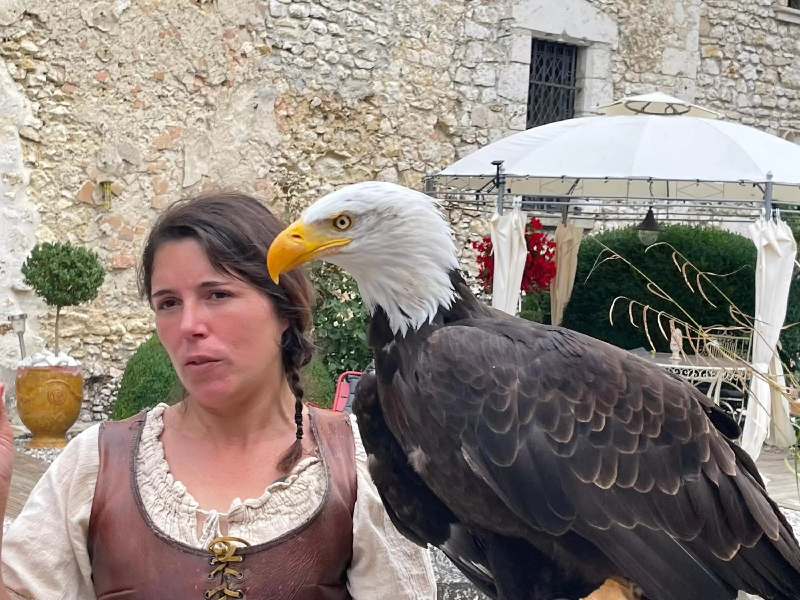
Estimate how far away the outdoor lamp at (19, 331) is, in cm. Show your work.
Endpoints: (10, 315), (24, 358)
Real size: about 33.1 cm
Size in the image = sqrt((24 - 10)^2 + (358 - 315)^2) = 45 px
Focal length: about 960 px
Depth = focal length * real size / size in the image = 960 * 33.1 / 45 = 706.1 cm
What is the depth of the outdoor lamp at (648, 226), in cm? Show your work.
Endpoints: (651, 206), (647, 246)
Real size: about 36.9 cm
Size in the image = sqrt((651 - 647)^2 + (246 - 206)^2) = 40 px
Depth = focal length * real size / size in the image = 960 * 36.9 / 40 = 885.6 cm
